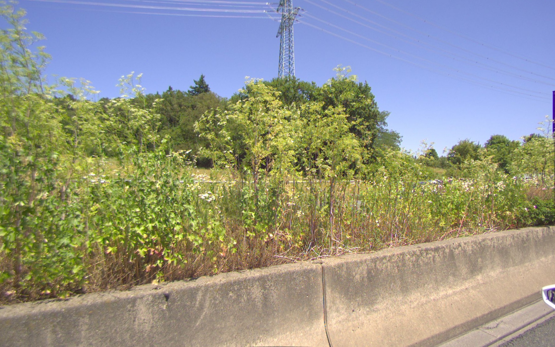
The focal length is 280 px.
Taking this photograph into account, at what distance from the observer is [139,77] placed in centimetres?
248

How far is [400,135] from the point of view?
68.9 m

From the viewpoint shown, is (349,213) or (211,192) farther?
(349,213)

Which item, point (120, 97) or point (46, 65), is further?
point (120, 97)

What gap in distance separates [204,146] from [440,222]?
329 cm

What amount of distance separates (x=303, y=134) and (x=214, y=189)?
1173 mm

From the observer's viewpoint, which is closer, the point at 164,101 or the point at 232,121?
the point at 164,101

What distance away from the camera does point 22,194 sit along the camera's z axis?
1614mm

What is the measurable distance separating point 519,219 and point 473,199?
1136 mm

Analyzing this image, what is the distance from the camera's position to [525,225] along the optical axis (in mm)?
4352

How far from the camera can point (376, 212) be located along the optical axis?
3.17 metres

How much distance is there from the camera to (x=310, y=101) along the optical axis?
2934mm

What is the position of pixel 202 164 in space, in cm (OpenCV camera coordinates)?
(-1821, -249, 6701)

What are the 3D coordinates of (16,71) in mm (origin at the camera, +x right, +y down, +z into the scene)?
(-1879, -712, 2035)

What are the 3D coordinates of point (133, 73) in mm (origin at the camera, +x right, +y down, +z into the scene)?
(-1258, -839, 2445)

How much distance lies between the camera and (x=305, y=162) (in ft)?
11.4

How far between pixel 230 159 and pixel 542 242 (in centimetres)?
493

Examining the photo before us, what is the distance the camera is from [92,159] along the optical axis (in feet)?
8.21

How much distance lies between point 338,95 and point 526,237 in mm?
3687

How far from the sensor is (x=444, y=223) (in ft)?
13.8

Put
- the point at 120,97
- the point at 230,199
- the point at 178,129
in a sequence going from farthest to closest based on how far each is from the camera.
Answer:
the point at 178,129
the point at 230,199
the point at 120,97

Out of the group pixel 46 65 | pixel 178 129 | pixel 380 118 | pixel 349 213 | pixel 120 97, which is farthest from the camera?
pixel 380 118

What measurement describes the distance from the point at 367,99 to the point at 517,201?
159 inches
